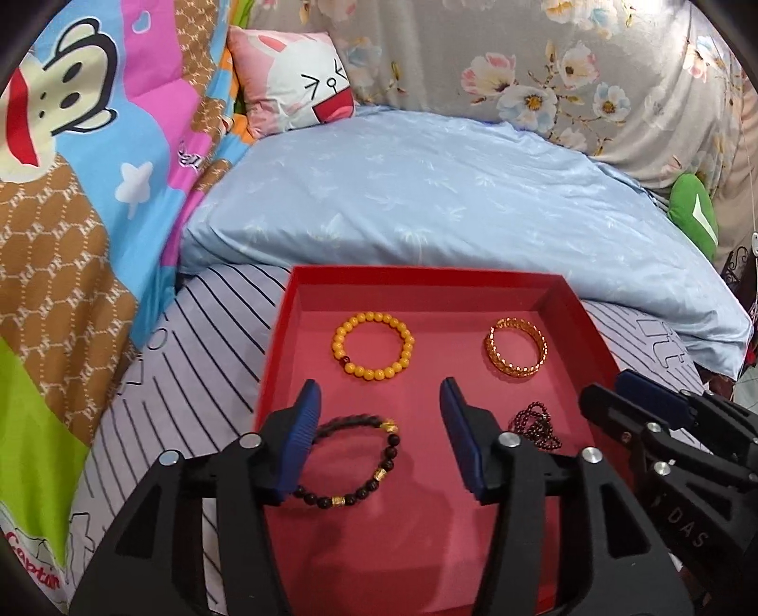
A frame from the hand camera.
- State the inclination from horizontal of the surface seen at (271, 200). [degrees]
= 3
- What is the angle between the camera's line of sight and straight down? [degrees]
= 45
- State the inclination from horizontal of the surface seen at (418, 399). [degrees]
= 1
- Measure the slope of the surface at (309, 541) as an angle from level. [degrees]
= 0
